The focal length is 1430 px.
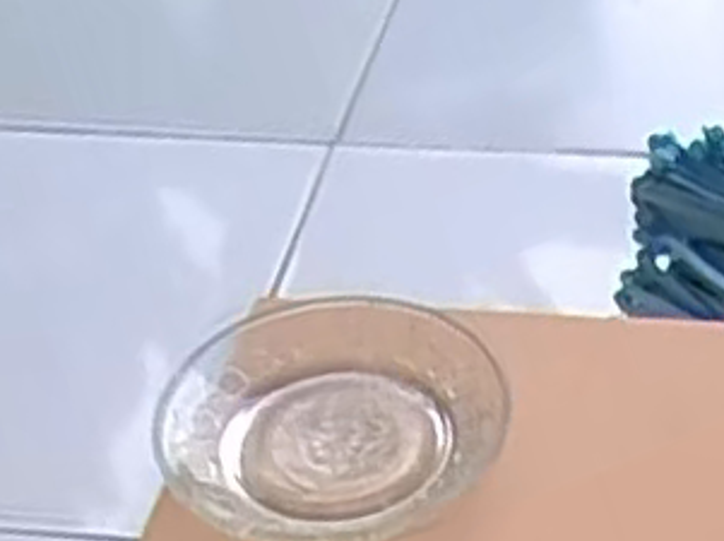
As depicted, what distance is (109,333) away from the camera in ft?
4.502

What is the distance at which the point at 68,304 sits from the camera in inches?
51.92

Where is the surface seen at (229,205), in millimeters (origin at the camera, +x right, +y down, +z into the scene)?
(-113, -56, 1265)

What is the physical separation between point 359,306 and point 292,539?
0.099m

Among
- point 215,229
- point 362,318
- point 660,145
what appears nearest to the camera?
point 362,318

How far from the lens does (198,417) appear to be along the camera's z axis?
479 millimetres

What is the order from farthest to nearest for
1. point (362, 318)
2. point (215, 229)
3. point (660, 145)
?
point (215, 229) > point (660, 145) > point (362, 318)

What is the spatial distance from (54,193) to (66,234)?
60mm

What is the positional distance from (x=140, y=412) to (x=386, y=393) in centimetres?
100.9

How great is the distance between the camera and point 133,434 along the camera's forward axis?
147.5 cm

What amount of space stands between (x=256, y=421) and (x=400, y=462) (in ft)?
0.170

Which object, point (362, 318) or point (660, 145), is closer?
point (362, 318)

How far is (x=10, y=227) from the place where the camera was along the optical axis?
4.006ft

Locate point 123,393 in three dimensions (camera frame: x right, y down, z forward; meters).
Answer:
(-0.230, 0.120, 1.427)

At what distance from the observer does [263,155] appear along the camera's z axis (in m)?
1.195

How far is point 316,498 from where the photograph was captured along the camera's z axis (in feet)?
1.484

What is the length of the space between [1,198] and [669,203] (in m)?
0.597

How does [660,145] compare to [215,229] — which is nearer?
[660,145]

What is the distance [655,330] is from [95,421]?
3.322 ft

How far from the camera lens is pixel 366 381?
495 millimetres

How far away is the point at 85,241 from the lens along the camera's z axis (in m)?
1.260

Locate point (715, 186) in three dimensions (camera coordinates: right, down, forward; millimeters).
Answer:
(204, -49, 815)

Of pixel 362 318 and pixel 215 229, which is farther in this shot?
pixel 215 229
